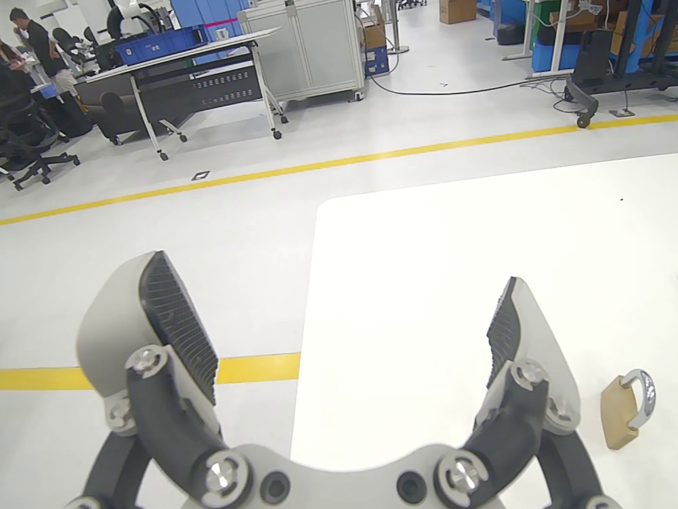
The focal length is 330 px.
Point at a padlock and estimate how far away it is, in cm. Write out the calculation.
Position in the image: (627, 411)
Edge pixels: (626, 374), (630, 441)
Apparent size = sqrt((630 - 626)^2 + (441 - 374)^2) = 67 px
Actual size ≈ 4.5 cm
Distance = focal length * actual size / apparent size = 330 * 4.5 / 67 = 22.2 cm
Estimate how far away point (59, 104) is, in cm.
373.2
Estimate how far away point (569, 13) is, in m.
2.553
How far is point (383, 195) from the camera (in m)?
0.505
